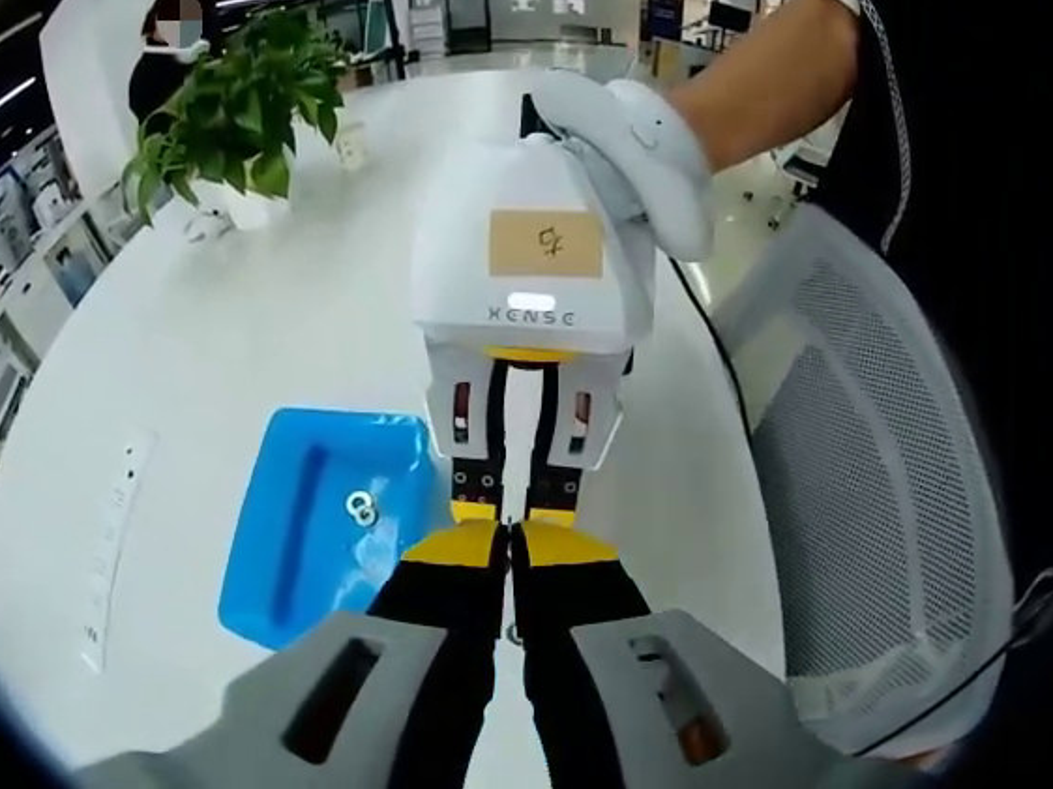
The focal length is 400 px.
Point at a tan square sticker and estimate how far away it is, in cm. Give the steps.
Location: (533, 242)
Edges: (489, 242), (601, 245)
Apparent span = sqrt((601 - 489)^2 + (245 - 242)^2) = 112 px
Physical span: about 2.6 cm
Distance from the camera = focal length * physical span / apparent span = 400 * 2.6 / 112 = 9.3 cm
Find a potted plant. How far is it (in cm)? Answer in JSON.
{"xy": [225, 126], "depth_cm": 36.4}
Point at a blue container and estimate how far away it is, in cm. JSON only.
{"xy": [304, 561], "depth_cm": 22.4}
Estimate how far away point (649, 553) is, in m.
0.226
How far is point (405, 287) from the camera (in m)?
0.417
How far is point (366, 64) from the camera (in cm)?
126.7
